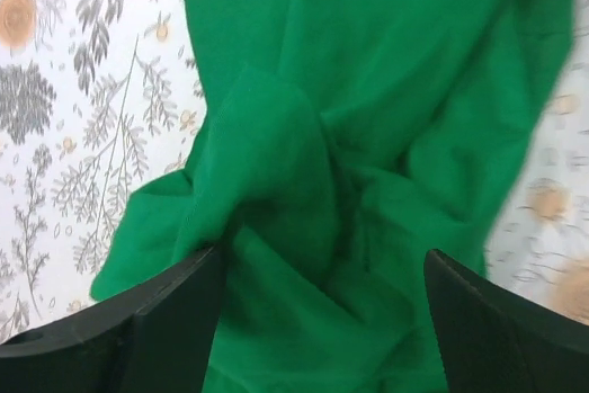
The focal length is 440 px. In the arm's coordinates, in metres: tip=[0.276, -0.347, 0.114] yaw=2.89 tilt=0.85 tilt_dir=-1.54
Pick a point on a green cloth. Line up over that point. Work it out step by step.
Green cloth: at (381, 64)
Going straight down, the gripper lands at: (360, 234)
Offset right in the image: about 0.005 m
Offset up in the image: about 0.081 m
Image right, in the arm's axes = (cos(yaw), sin(yaw)) = (cos(2.89), sin(2.89)) = (-0.969, 0.249)
Image up, in the arm's axes = (-sin(yaw), cos(yaw)) = (-0.249, -0.969)
Move = offset right * image right + offset up * image up = 0.005 * (-0.969, 0.249) + 0.081 * (-0.249, -0.969) = (-0.025, -0.077) m
Target = tip + move = (0.276, -0.347) + (-0.025, -0.077) = (0.251, -0.424) m
Length of the move = sqrt((-0.025)^2 + (-0.077)^2) = 0.081 m
Lined up already (within 0.02 m)? 0.081 >= 0.02, so no
